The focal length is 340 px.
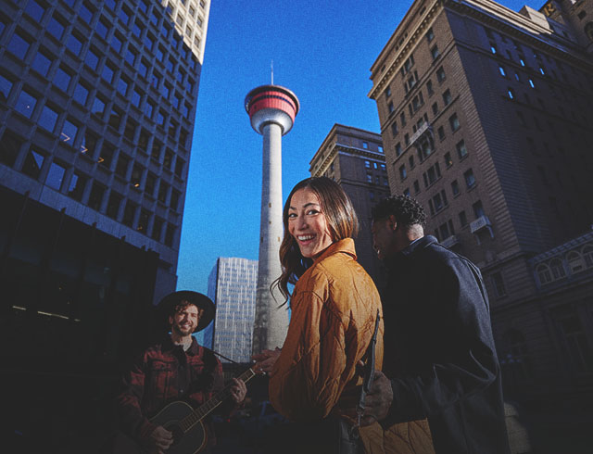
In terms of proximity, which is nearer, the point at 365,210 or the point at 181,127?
the point at 181,127

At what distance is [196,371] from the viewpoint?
4.24 m

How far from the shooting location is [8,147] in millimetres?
16672

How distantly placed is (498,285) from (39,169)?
31.1m

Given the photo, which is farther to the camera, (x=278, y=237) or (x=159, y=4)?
(x=278, y=237)

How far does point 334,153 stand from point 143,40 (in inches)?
1421

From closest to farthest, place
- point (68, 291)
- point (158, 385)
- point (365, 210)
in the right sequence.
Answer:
point (158, 385), point (68, 291), point (365, 210)

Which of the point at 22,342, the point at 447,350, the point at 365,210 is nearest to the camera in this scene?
the point at 447,350

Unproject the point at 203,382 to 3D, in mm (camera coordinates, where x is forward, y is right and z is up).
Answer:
(4125, -1136, -1893)

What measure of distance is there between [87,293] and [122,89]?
50.2ft

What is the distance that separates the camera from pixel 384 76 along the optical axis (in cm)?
4612

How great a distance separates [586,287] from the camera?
20.3 metres

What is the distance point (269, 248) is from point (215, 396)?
34535 mm

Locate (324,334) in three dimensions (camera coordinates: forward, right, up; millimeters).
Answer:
(1400, 117, -447)

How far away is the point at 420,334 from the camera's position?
72.9 inches

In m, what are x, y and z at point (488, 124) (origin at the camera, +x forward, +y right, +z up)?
(29.44, 16.73, 8.91)

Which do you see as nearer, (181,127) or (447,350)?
(447,350)

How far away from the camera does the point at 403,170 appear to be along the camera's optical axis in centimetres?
4050

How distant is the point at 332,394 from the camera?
1.31 m

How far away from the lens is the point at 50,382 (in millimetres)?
13062

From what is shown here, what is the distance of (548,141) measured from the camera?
32.2m

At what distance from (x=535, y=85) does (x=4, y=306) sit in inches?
1884

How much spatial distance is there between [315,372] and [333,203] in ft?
3.39
